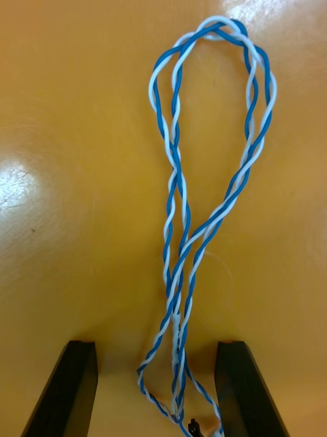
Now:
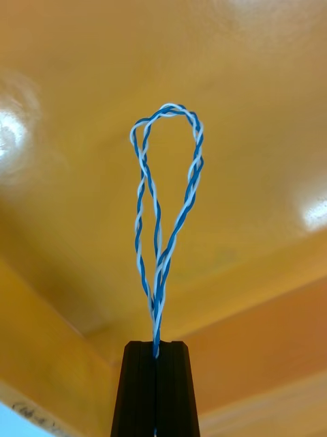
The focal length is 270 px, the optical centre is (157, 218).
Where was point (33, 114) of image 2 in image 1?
out of view
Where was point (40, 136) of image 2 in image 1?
out of view
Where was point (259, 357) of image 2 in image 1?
out of view
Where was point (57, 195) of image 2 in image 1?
out of view
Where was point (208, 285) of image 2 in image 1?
out of view
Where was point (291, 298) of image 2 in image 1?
out of view
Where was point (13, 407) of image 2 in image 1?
out of view
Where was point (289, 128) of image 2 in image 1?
out of view
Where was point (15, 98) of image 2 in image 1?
out of view
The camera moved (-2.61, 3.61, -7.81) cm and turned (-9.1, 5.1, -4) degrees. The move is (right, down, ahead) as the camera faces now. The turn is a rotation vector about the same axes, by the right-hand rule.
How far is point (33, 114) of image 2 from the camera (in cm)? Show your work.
In image 1: out of view, so can't triangulate
Depth ≈ 15.0 cm
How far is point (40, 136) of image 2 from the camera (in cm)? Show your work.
In image 1: out of view, so can't triangulate
Depth ≈ 15.6 cm
